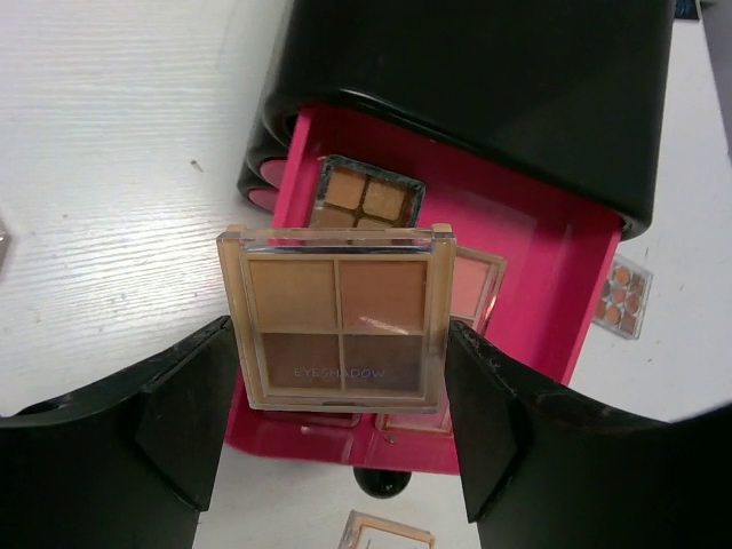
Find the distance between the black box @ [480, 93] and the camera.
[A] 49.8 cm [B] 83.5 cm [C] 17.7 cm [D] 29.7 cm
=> C
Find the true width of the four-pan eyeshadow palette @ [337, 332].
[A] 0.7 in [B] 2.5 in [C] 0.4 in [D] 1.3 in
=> B
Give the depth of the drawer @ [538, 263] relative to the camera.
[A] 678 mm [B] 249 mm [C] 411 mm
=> B
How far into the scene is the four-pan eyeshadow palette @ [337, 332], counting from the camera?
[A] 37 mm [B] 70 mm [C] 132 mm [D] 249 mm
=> C
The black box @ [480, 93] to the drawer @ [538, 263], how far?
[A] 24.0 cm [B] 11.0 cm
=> B
